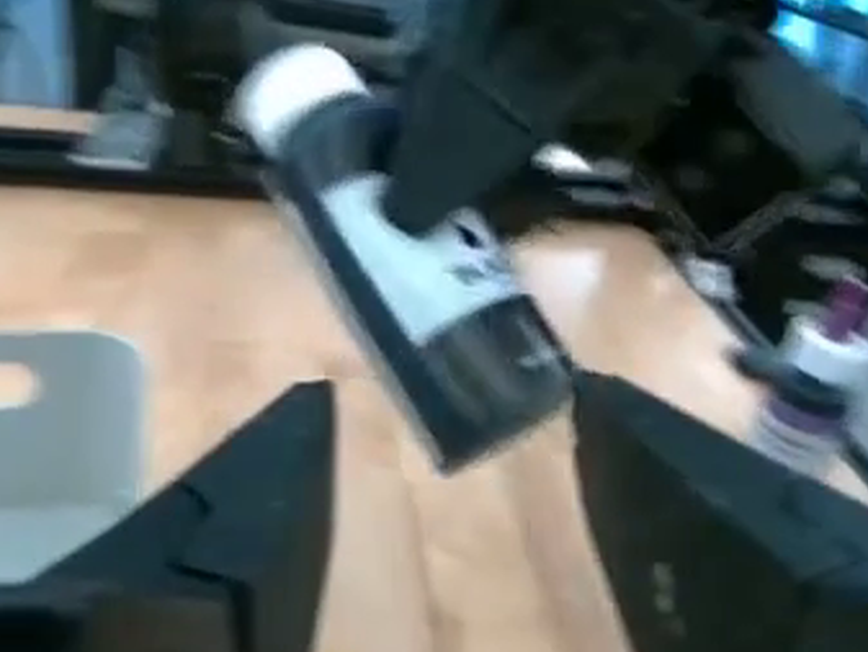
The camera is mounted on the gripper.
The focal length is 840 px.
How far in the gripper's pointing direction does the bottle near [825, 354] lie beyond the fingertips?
7.9 inches.
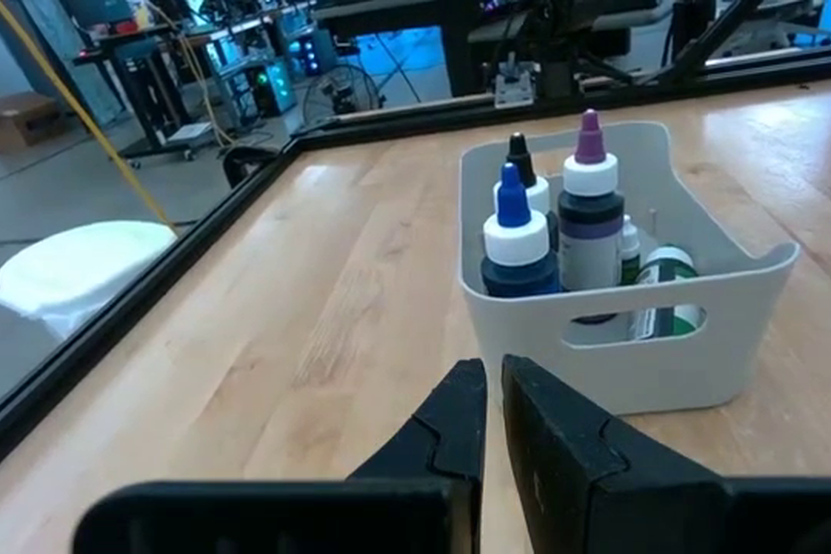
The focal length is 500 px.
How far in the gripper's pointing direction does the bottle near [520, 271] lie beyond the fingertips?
4.2 inches.
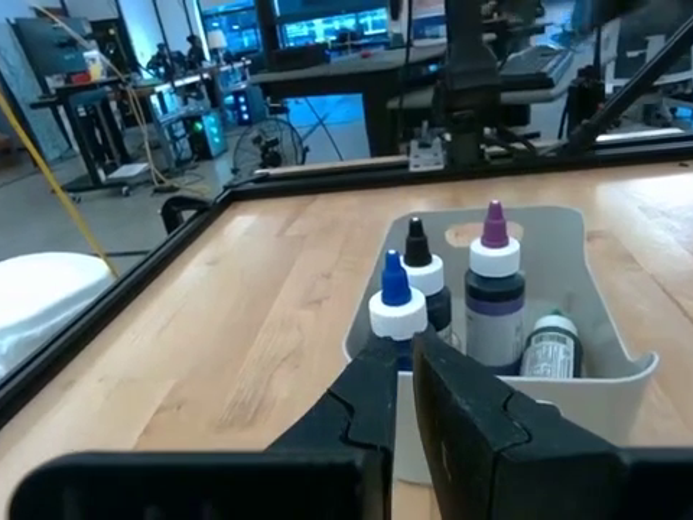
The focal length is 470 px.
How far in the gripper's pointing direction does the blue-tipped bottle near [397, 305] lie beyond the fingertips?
3.9 inches.
